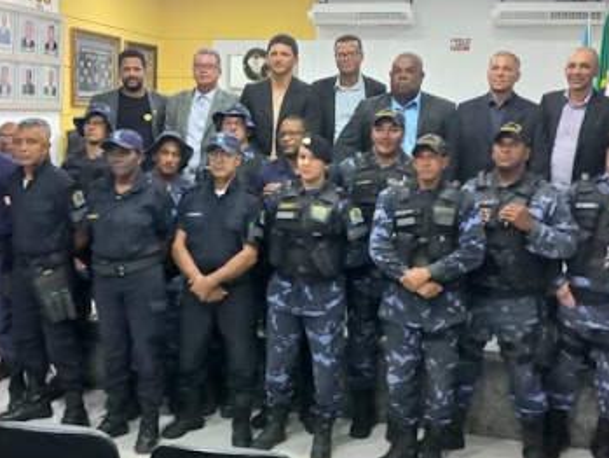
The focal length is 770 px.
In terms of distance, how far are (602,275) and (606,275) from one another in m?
0.01

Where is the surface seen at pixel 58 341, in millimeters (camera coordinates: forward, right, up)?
(3940, -1268, -580)

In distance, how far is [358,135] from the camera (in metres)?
4.16

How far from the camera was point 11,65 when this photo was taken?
23.8 ft

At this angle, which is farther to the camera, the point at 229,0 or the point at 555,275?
the point at 229,0

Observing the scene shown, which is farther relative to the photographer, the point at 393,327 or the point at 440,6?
the point at 440,6

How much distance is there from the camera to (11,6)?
7149 mm

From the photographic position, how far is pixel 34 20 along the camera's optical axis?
752cm

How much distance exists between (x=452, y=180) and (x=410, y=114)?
51 cm

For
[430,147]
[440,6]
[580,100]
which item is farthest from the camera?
[440,6]

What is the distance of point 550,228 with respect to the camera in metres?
3.38

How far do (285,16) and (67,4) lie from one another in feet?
9.89

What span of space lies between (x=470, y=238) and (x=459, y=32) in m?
6.92

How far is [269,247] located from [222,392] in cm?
109

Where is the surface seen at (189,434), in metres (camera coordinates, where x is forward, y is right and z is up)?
(3.97, -0.59, -1.06)

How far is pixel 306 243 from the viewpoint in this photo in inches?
139

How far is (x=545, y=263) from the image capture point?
355 cm

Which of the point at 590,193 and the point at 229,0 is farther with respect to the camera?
the point at 229,0

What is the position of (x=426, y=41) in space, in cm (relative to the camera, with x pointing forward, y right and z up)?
(974, 152, 235)

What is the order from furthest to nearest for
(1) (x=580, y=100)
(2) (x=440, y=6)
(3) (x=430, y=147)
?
(2) (x=440, y=6) → (1) (x=580, y=100) → (3) (x=430, y=147)

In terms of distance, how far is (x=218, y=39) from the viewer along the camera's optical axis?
10.3m

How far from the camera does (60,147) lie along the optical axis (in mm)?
8465

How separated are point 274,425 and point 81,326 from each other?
1404 millimetres
